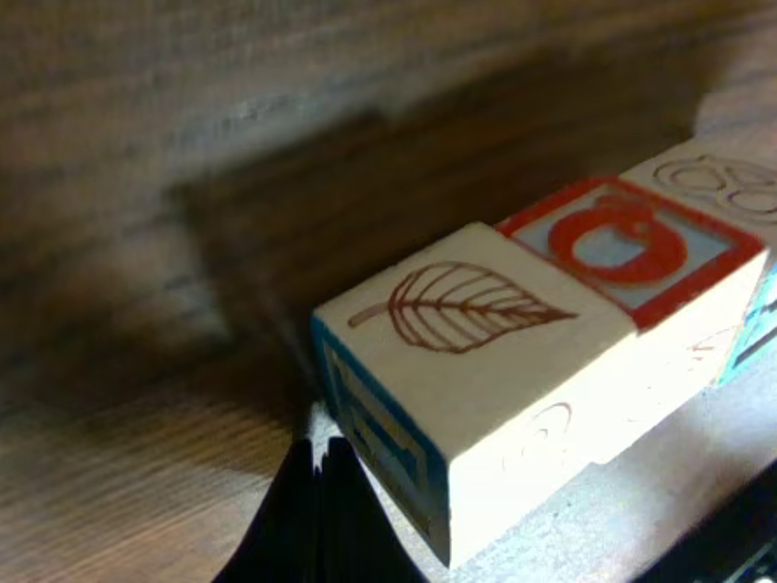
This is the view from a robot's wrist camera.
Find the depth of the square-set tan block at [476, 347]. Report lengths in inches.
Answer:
2.8 in
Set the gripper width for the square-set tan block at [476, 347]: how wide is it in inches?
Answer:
1.6 in
